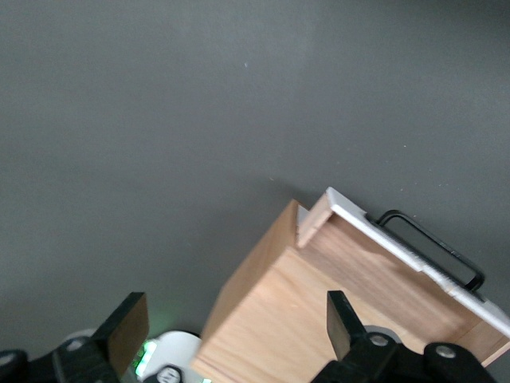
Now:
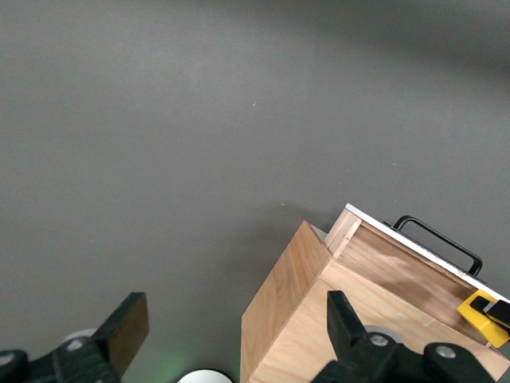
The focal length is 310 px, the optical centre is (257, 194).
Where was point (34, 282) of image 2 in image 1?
[35, 226]
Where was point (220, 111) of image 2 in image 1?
[209, 69]
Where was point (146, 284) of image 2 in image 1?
[132, 242]
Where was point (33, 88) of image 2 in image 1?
[25, 35]
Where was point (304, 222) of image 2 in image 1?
[292, 200]
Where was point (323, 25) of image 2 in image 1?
out of view
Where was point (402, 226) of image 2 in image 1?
[385, 221]
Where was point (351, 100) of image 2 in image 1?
[361, 65]
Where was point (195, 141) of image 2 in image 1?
[182, 102]
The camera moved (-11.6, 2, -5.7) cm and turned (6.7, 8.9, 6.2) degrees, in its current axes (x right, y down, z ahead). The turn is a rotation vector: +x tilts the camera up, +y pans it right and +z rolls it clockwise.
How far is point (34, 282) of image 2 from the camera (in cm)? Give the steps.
Match in image 1: (35, 226)
Lens distortion: small
Without the rotation = (35, 226) rotated by (-6.7, -8.9, -6.2) degrees = (-47, 302)
Disparity in x = -47 - 34 = -81 px
Pixels from centre = -47 - 257 = -304 px
Depth = (focal length × move right - pixels from centre × move ahead) / disparity = (310 × (-11.6) - (-304) × (-5.7)) / (-81) = (-3596 - 1732.8) / (-81) = -5328.8 / (-81) = 65.8 cm
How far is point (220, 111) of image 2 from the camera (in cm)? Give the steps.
Match in image 1: (209, 69)
Lens distortion: small
Without the rotation = (209, 69) rotated by (-6.7, -8.9, -6.2) degrees = (149, 114)
Disparity in x = 149 - 220 = -71 px
Pixels from centre = 149 - 257 = -108 px
Depth = (focal length × move right - pixels from centre × move ahead) / disparity = (310 × (-11.6) - (-108) × (-5.7)) / (-71) = (-3596 - 615.6) / (-71) = -4211.6 / (-71) = 59.3 cm
